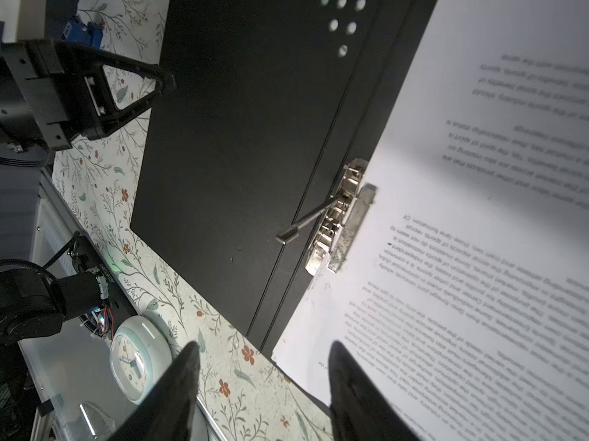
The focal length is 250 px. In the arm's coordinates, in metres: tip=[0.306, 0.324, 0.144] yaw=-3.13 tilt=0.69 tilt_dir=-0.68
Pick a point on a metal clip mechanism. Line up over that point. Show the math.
Metal clip mechanism: at (342, 212)
Where the gripper would land: (346, 273)
Gap right in the picture ≈ -0.002 m
Gap up in the picture ≈ 0.047 m
Picture right, in the arm's axes = (cos(yaw), sin(yaw)) = (cos(-3.13), sin(-3.13)) = (-1.000, -0.012)
Picture up, in the arm's axes = (-sin(yaw), cos(yaw)) = (0.012, -1.000)
Move = gap right × picture right + gap up × picture up = -0.002 × (-1.000, -0.012) + 0.047 × (0.012, -1.000) = (0.003, -0.047) m
Target = tip + move = (0.306, 0.324) + (0.003, -0.047) = (0.309, 0.277) m
Distance to move = √(0.003² + (-0.047)²) = 0.047 m
Lined up already (within 0.02 m)? 0.047 ≥ 0.02, so no
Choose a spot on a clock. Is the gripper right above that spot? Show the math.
Clock: at (141, 354)
Where the gripper would land: (346, 273)
Gap right in the picture ≈ -0.252 m
Gap up in the picture ≈ -0.129 m
Picture right, in the arm's axes = (cos(yaw), sin(yaw)) = (cos(-3.13), sin(-3.13)) = (-1.000, -0.012)
Picture up, in the arm's axes = (-sin(yaw), cos(yaw)) = (0.012, -1.000)
Move = gap right × picture right + gap up × picture up = -0.252 × (-1.000, -0.012) + (-0.129) × (0.012, -1.000) = (0.250, 0.132) m
Target = tip + move = (0.306, 0.324) + (0.250, 0.132) = (0.556, 0.456) m
Distance to move = √(0.250² + 0.132²) = 0.283 m
Lined up (within 0.02 m)? 0.283 ≥ 0.02, so no
